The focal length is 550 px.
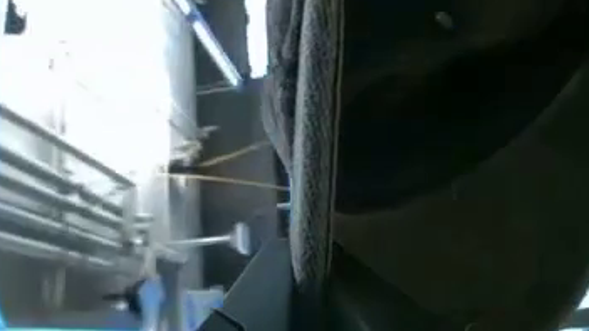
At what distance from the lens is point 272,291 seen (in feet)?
0.263

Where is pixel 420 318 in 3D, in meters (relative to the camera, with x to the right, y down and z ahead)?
(0.017, 0.020, 0.073)

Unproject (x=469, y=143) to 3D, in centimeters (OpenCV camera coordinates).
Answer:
(4.7, -0.6, 15.2)

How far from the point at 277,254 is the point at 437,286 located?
0.254 ft

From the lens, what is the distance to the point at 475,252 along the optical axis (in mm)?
158

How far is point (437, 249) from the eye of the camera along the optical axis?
0.157m

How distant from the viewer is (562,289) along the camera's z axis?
16.0 centimetres

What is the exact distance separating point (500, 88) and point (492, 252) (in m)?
0.047

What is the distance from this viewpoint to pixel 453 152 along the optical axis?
0.497ft

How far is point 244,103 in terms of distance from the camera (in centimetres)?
360.5

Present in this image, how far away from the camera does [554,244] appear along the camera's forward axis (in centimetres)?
16.0

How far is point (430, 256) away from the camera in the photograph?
156mm

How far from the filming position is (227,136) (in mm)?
3617

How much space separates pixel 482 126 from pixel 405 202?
0.095 feet

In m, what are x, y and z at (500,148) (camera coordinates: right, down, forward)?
(0.057, -0.005, 0.155)
